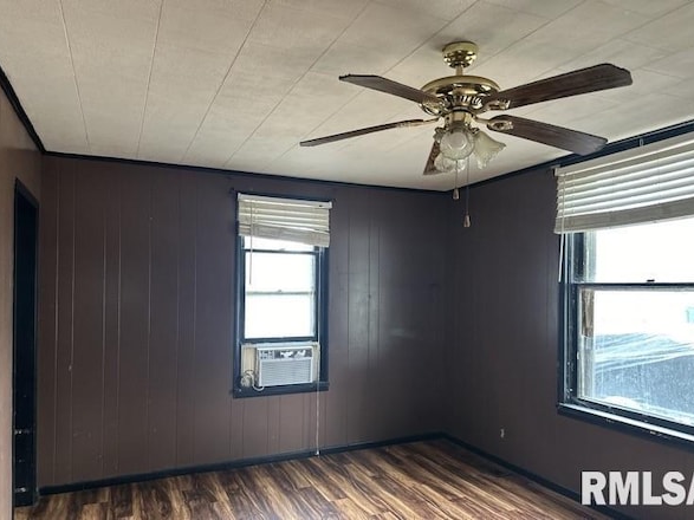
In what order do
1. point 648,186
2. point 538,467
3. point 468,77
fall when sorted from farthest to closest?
1. point 538,467
2. point 648,186
3. point 468,77

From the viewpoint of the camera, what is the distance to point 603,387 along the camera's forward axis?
11.3ft

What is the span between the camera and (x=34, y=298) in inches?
134

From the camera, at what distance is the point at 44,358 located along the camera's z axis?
3.56m

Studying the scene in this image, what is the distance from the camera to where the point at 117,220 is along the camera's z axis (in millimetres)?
3785

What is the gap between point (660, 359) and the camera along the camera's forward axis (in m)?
3.10

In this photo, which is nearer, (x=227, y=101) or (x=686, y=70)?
(x=686, y=70)

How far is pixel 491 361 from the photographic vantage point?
4335 millimetres

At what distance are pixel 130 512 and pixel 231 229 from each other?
6.80 feet

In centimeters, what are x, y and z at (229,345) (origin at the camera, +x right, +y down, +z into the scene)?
(-93, 68, 411)

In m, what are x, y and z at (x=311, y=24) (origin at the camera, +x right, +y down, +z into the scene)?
(-0.12, -0.80, 1.77)

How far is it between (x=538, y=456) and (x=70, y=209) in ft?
12.5

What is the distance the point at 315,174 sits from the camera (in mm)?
4227

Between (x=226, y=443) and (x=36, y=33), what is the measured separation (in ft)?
10.4

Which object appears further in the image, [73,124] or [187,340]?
[187,340]

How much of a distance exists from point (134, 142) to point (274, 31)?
6.11ft

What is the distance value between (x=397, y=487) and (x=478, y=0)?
3260 millimetres

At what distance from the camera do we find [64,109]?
8.80ft

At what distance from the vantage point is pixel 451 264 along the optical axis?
4.89 metres

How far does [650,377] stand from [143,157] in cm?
366

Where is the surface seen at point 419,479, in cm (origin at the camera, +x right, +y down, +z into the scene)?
(54, 165, 392)

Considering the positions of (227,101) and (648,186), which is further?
(648,186)

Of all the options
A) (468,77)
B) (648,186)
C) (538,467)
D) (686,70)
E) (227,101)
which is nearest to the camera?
(468,77)
